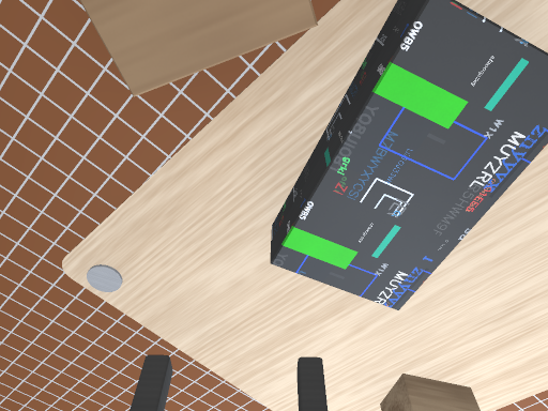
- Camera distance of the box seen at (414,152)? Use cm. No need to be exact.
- 16 cm.
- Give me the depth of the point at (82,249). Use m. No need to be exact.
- 0.23 m.
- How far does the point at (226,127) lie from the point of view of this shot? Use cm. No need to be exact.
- 19 cm.
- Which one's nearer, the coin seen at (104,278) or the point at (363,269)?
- The point at (363,269).
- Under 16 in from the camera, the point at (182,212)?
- Yep.
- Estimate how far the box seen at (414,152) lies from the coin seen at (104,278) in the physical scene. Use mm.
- 190 mm.
